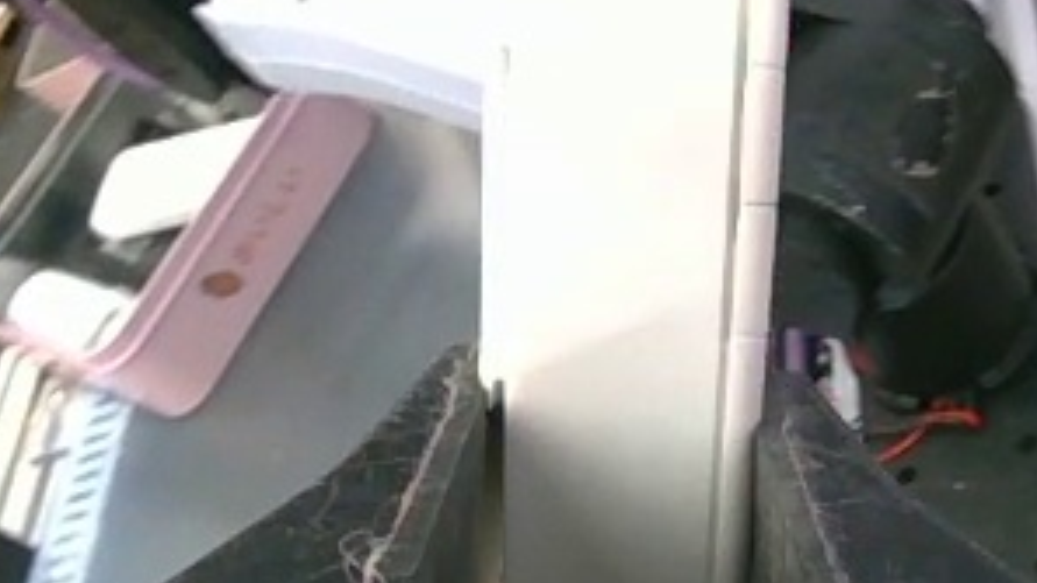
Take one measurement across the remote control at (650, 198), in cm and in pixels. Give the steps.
True size: about 2.3 cm
Opposite edges: (482, 195), (772, 201)
Apparent size = sqrt((772 - 482)^2 + (201 - 195)^2) = 290 px
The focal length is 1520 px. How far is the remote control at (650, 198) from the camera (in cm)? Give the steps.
Distance = focal length * true size / apparent size = 1520 * 2.3 / 290 = 12.1 cm
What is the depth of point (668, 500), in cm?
12.6
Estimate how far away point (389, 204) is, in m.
0.72
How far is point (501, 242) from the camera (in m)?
0.12
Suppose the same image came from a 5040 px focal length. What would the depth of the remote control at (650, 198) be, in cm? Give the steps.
Distance = focal length * true size / apparent size = 5040 * 2.3 / 290 = 40.0 cm
